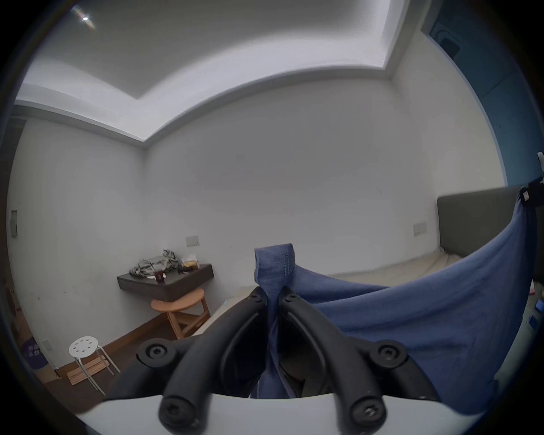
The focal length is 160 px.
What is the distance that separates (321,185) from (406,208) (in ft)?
2.716

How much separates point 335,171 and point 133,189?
2.310 metres

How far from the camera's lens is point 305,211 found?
130.1 cm

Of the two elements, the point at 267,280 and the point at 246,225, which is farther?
the point at 246,225

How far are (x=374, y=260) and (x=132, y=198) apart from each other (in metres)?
2.713

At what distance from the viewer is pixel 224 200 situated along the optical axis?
1449 mm

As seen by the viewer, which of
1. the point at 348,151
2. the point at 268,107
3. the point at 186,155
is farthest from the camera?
the point at 186,155

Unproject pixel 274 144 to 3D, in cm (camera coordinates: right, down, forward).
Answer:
(1.5, -65.4, 134.0)

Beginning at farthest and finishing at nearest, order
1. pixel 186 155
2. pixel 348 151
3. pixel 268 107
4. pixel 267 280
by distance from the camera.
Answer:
pixel 186 155
pixel 268 107
pixel 348 151
pixel 267 280

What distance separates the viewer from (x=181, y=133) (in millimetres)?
1563

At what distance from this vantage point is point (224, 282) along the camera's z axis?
1474mm

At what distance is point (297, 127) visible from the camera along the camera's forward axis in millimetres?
1292

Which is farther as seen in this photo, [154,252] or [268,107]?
[154,252]

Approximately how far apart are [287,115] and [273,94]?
32.8 centimetres

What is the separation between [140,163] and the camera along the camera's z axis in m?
1.652

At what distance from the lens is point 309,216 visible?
1294mm

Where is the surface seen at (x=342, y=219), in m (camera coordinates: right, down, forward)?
(0.571, 0.009, 1.238)

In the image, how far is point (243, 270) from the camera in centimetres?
142.7

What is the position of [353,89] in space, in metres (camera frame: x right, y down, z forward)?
(0.826, -1.316, 1.156)

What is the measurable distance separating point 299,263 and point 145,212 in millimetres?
1975

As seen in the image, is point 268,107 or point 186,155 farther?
point 186,155

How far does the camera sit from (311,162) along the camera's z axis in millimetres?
1279

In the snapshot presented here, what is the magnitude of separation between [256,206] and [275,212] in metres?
0.179
